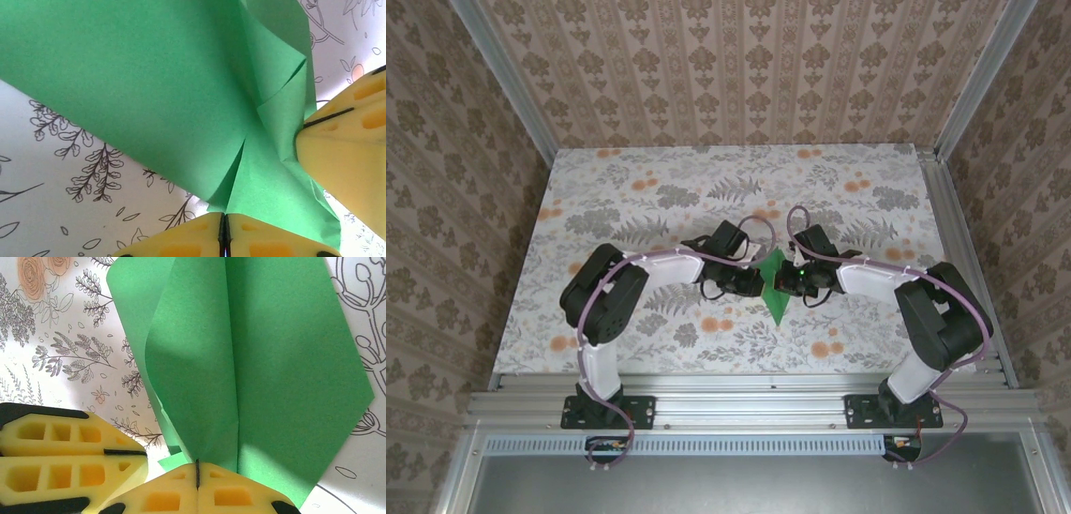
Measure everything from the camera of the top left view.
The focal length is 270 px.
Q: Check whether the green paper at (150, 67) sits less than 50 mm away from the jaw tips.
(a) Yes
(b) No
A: b
